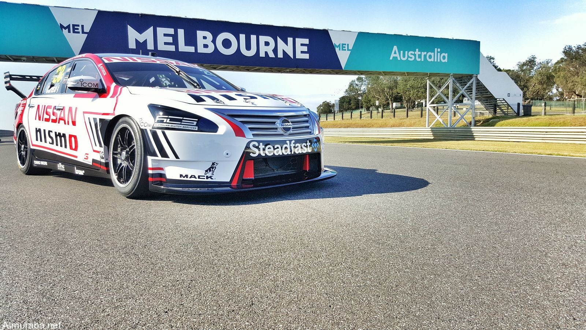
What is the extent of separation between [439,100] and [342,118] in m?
14.8

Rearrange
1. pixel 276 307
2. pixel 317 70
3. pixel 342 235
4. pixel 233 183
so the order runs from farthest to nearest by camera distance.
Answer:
1. pixel 317 70
2. pixel 233 183
3. pixel 342 235
4. pixel 276 307

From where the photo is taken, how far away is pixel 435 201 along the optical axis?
4.41 meters

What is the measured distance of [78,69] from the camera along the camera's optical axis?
5.68 meters

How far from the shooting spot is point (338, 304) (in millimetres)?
2033

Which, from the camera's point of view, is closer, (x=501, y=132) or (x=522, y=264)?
(x=522, y=264)

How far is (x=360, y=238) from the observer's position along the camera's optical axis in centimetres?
309

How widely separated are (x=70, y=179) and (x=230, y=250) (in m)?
4.42

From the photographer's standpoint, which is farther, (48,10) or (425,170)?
(48,10)

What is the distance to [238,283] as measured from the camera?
2287 mm

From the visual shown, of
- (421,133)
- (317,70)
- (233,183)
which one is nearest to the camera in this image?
(233,183)

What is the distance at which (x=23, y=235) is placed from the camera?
3.22 m

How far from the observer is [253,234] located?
3.23 m

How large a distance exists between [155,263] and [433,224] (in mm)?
2279

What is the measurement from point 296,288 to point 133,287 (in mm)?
890

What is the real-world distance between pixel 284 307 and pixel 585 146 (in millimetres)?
16302

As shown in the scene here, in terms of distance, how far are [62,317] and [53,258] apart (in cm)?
93

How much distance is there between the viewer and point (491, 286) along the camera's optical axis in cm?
224

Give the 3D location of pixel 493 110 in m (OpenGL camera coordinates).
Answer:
(14.82, 4.01, -29.91)

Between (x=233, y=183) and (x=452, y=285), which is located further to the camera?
(x=233, y=183)

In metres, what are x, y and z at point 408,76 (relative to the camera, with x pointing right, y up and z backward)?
(6.27, 4.79, -21.94)

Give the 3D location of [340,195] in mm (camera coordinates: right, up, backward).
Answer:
(547, -360, -4711)

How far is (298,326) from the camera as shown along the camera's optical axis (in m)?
1.84
